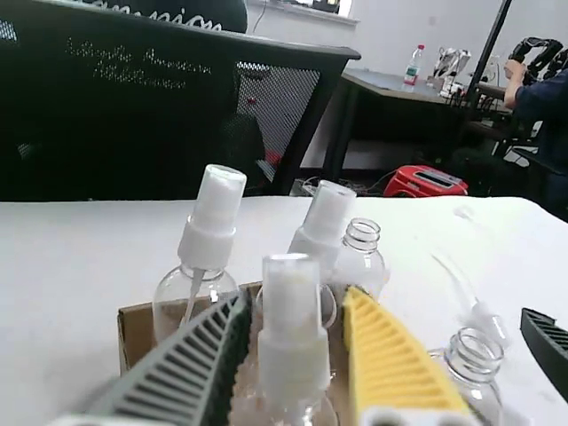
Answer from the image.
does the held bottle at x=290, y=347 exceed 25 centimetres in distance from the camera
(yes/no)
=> No.
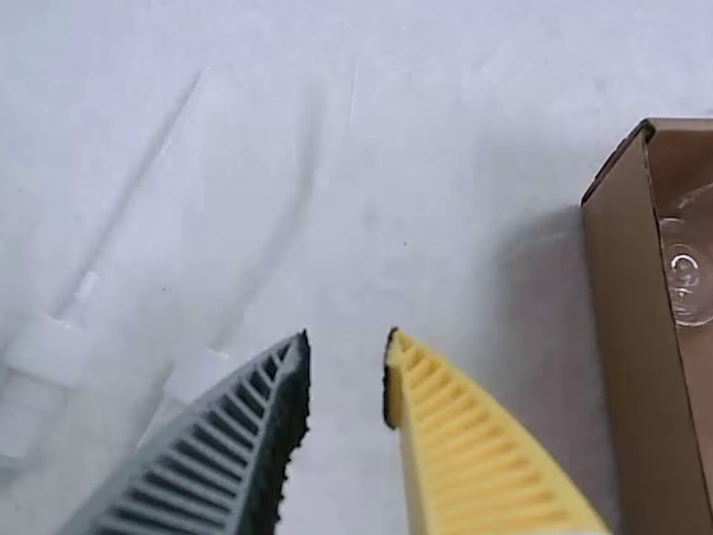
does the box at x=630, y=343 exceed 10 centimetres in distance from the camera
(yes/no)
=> Yes.
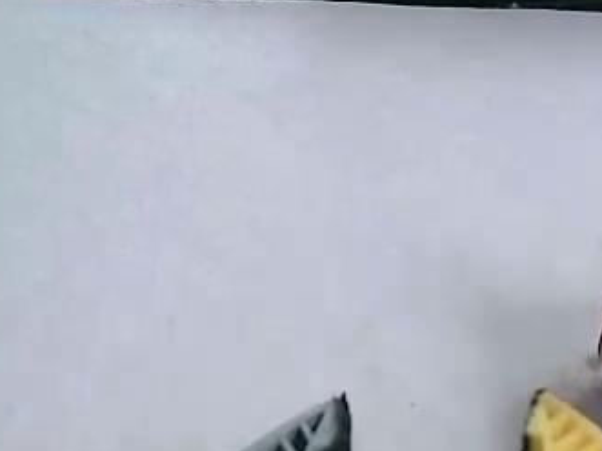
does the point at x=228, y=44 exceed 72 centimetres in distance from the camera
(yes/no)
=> No.
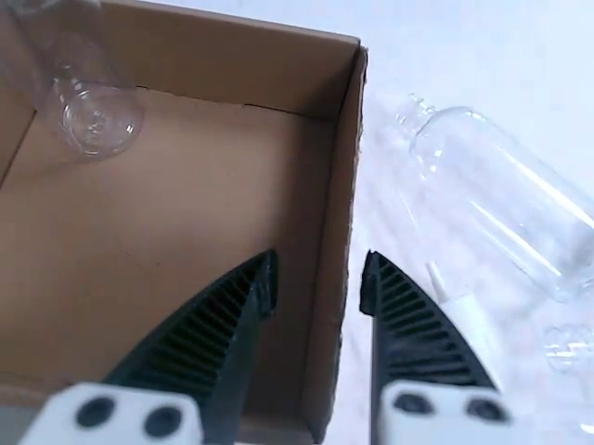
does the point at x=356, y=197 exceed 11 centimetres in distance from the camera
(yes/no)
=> Yes.
